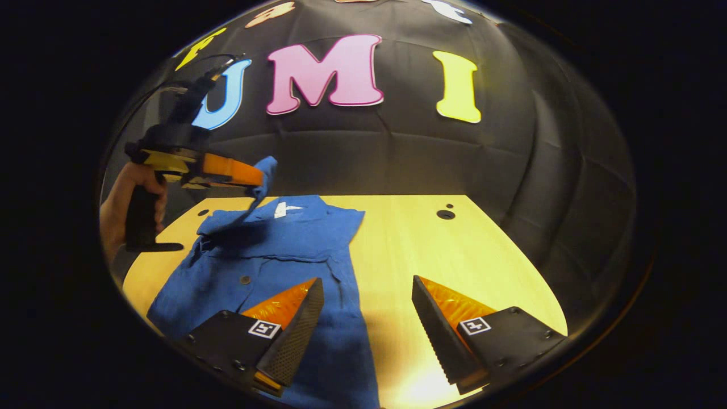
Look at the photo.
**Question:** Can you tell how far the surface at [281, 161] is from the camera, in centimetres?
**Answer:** 53.9 cm

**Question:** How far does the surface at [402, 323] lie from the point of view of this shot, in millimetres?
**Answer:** 191 mm

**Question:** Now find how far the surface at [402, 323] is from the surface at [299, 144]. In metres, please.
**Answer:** 0.566 m

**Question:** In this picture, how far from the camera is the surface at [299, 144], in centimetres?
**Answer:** 50.5 cm

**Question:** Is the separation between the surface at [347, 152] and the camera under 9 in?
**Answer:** no

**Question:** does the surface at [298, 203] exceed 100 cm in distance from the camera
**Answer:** no

